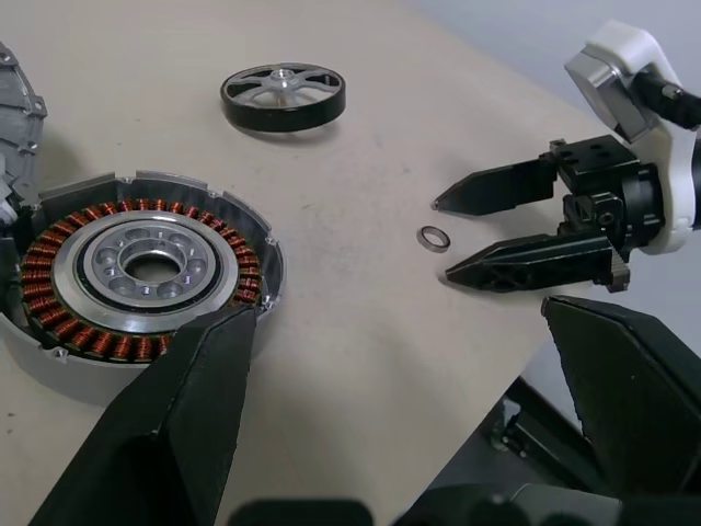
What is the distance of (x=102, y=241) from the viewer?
146mm

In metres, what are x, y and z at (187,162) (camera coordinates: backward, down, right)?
(-0.225, -0.054, -0.085)

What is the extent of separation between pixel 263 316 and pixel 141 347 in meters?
0.038

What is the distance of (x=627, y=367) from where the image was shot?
72 mm

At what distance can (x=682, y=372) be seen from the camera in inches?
2.50

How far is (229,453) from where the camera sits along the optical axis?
81mm

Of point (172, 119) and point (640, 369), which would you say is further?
point (172, 119)

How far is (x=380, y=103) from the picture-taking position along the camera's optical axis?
359 mm

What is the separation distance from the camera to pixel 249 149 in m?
0.252

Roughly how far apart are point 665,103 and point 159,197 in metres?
0.202

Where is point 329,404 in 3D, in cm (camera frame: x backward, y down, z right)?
(-15.6, 5.0, -0.8)

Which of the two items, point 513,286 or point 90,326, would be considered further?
point 513,286

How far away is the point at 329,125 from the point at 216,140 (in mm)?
89

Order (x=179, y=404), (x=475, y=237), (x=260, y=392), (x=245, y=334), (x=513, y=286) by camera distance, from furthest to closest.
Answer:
(x=475, y=237)
(x=513, y=286)
(x=260, y=392)
(x=245, y=334)
(x=179, y=404)

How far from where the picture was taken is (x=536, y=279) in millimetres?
198

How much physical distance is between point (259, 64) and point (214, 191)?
20.2cm

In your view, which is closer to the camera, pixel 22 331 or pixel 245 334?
pixel 245 334

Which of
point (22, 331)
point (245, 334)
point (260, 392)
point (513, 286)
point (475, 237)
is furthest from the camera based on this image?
point (475, 237)

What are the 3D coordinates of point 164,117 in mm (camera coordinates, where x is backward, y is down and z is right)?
(-245, -85, -106)

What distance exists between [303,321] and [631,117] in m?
0.167

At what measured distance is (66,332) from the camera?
0.122 metres

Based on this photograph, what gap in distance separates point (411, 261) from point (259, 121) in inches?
4.93

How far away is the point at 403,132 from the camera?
0.337m
